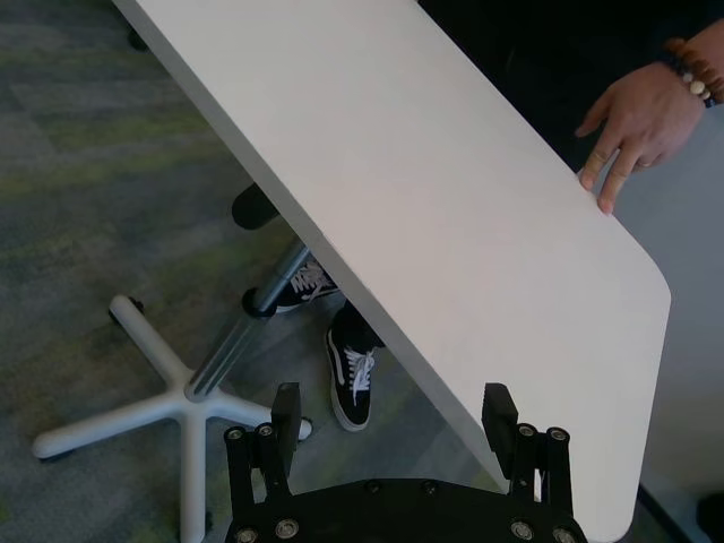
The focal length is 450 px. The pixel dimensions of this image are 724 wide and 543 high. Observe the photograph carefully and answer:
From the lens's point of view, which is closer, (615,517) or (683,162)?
(615,517)

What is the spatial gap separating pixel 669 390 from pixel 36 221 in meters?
1.750

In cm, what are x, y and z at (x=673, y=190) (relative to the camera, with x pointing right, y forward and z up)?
(81.0, 114.8, 21.7)

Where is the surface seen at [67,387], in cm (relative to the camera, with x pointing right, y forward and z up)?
(-54.6, 81.9, -21.0)

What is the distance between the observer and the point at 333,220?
24.0 centimetres

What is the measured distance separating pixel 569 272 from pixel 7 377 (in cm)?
91.9

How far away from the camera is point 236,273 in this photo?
3.788ft

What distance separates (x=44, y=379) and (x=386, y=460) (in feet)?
2.437

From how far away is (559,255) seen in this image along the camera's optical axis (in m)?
0.364

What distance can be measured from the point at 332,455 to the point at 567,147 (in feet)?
2.601

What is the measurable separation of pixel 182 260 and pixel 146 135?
425 millimetres

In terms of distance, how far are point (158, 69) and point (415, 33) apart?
1.259m

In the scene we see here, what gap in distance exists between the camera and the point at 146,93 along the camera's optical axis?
1337 millimetres

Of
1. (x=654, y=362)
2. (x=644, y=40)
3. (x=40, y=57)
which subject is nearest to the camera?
(x=654, y=362)

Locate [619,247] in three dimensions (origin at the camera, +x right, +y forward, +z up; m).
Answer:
(0.261, 0.450, 0.027)

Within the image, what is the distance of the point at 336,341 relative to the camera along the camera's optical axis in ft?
3.587

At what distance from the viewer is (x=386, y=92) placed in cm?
35.8

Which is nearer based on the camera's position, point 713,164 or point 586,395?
point 586,395

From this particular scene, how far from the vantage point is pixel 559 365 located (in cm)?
27.8

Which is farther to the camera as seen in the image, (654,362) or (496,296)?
(654,362)

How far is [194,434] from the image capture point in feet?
2.646

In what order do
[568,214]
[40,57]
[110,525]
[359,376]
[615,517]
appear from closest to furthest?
[615,517]
[568,214]
[110,525]
[359,376]
[40,57]

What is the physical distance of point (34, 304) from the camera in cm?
86.6
